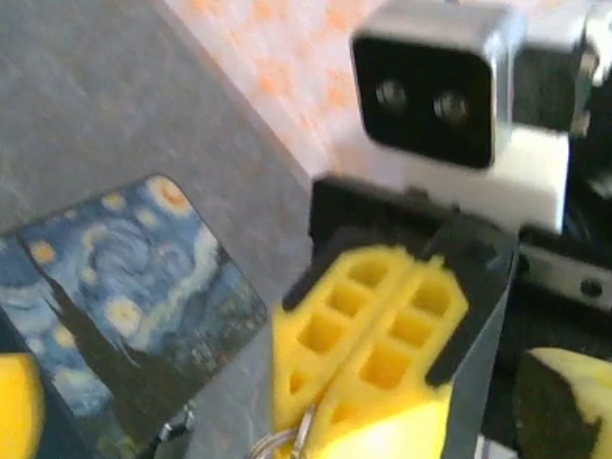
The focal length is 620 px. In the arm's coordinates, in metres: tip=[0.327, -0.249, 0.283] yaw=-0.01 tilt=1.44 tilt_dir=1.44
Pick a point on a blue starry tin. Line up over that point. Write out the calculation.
Blue starry tin: pixel (111, 303)
Going straight down, the gripper lands: below the picture
Offset right in the picture: about 0.054 m
Offset up in the picture: about 0.168 m
Picture right, in the arm's axes = (cos(yaw), sin(yaw)) = (cos(-0.01), sin(-0.01)) = (1.000, -0.010)
Picture up, in the arm's axes = (-sin(yaw), cos(yaw)) = (0.010, 1.000)
Move = offset right * picture right + offset up * picture up = 0.054 * (1.000, -0.010) + 0.168 * (0.010, 1.000) = (0.056, 0.167) m
Target = tip + move = (0.327, -0.249) + (0.056, 0.167) = (0.383, -0.082) m
Length of the move = sqrt(0.056^2 + 0.167^2) = 0.176 m
Already lined up (within 0.02 m)? 0.176 >= 0.02, so no
